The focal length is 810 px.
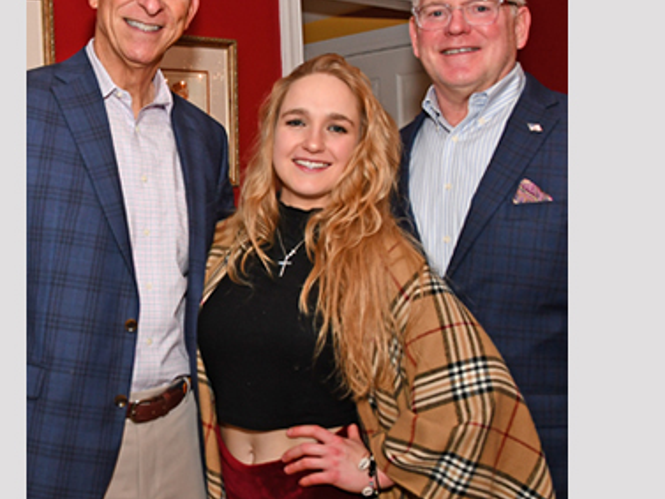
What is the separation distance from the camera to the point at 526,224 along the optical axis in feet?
6.01

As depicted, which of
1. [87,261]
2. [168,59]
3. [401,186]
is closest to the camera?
[87,261]

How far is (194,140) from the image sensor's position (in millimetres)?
1976

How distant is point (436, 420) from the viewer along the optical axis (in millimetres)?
1672

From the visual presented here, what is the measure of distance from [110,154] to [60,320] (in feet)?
1.20

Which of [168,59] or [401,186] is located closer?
[401,186]

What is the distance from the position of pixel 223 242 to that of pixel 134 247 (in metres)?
0.24

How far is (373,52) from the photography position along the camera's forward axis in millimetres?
3979

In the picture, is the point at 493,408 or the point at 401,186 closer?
the point at 493,408

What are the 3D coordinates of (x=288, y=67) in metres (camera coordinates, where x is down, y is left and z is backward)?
(-0.62, 0.15, -2.80)

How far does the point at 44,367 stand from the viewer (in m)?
1.66

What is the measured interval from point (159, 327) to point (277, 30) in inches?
54.4

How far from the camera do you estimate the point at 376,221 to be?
1.80 meters

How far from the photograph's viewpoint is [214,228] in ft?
6.51

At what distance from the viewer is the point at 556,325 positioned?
185 centimetres

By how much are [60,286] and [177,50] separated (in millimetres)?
1173

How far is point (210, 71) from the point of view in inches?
106

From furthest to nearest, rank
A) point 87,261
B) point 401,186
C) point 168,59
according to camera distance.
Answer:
1. point 168,59
2. point 401,186
3. point 87,261

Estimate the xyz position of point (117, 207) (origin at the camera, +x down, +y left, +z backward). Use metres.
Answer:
(-0.09, 0.46, -1.71)

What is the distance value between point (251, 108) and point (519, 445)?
157 centimetres

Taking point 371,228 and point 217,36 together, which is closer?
point 371,228

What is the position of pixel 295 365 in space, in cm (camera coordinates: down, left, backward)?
(25, 8, -173)

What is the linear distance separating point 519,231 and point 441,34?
1.73ft
